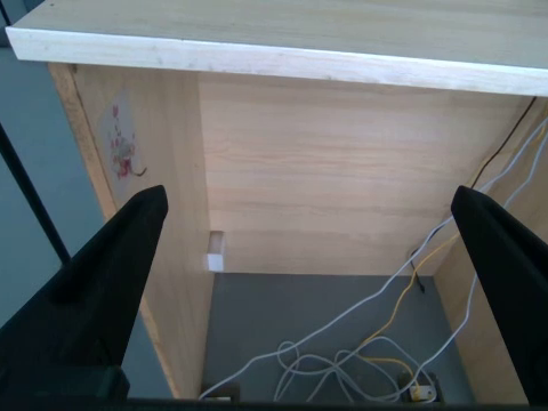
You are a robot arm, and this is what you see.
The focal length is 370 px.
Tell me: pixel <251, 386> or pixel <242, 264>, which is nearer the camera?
pixel <251, 386>
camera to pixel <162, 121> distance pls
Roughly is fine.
0.49 metres
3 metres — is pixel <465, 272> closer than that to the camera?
yes
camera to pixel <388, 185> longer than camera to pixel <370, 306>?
no
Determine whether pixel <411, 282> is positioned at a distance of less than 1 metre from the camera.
no
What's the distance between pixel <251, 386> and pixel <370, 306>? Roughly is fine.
0.43 metres
